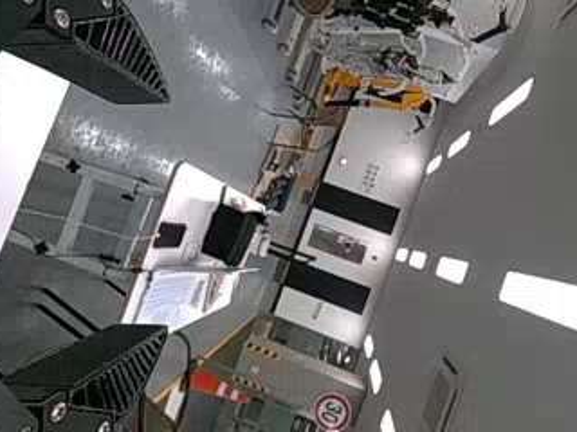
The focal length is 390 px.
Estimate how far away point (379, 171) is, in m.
9.166
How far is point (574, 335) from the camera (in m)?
2.347
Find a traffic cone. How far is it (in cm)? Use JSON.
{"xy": [206, 382], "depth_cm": 456.1}
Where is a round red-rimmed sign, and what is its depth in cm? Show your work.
Position in the image: (332, 405)
Edge pixels: (314, 411), (350, 411)
Apparent span = 350 - 314 = 36 px
Real span ~ 44.5 cm
Distance = focal length * real span / apparent span = 390 * 44.5 / 36 = 482.1 cm
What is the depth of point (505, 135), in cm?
482.2
